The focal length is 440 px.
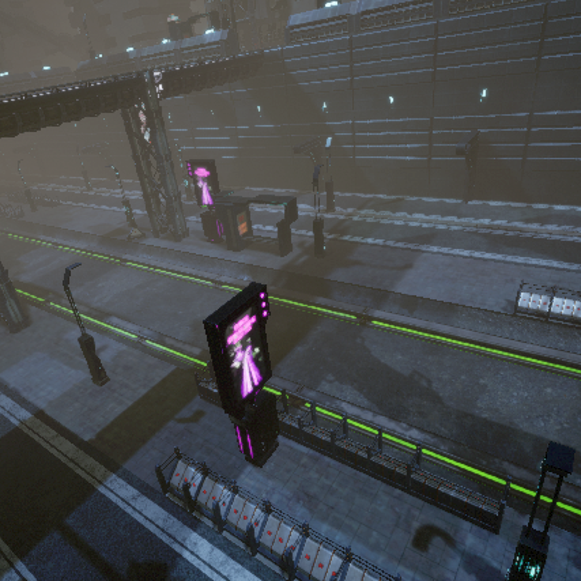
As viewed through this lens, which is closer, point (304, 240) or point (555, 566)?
point (555, 566)

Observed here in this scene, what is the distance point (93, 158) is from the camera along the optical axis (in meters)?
55.4

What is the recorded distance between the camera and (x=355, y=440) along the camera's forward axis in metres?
16.4

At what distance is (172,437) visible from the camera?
1589cm

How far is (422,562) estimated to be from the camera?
1182 cm

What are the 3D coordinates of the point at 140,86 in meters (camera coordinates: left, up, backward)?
(9.91, 13.44, -27.45)

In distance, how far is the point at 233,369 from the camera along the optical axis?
12.4m

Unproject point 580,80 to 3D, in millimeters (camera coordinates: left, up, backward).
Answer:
(-16792, 12361, -27941)

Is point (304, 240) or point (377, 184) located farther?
point (377, 184)

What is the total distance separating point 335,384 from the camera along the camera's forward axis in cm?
1942

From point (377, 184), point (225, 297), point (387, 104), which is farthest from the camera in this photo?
point (377, 184)

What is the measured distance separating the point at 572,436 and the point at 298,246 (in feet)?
59.4

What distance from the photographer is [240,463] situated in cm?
1475

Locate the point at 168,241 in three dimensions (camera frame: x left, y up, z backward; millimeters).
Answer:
(9766, 3873, -33343)

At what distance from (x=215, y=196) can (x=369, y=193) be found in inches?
577

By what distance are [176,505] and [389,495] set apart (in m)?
6.55

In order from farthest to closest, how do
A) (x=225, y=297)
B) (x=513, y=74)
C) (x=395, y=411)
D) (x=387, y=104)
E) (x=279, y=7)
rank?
1. (x=279, y=7)
2. (x=387, y=104)
3. (x=513, y=74)
4. (x=225, y=297)
5. (x=395, y=411)

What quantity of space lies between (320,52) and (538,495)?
33.8m

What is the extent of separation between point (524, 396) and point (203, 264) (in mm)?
20269

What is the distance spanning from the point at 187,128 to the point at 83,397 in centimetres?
3476

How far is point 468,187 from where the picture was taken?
32.9 meters

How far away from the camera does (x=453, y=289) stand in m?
23.4

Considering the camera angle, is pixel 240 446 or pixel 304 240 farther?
pixel 304 240
